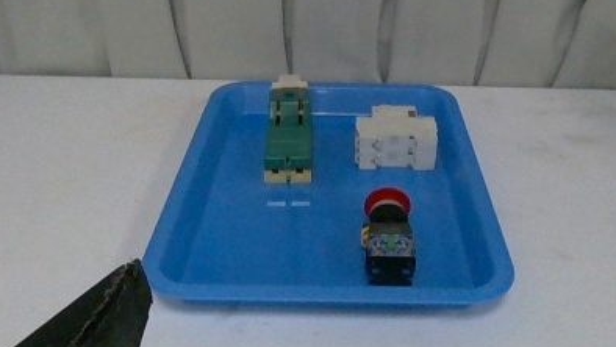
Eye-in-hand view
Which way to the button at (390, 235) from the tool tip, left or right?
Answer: Right.
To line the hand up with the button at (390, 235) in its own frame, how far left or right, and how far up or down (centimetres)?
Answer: Go 3.4 cm to the right and 22.8 cm down.
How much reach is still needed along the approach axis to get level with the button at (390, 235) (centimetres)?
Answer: I'd say 29.3 cm.
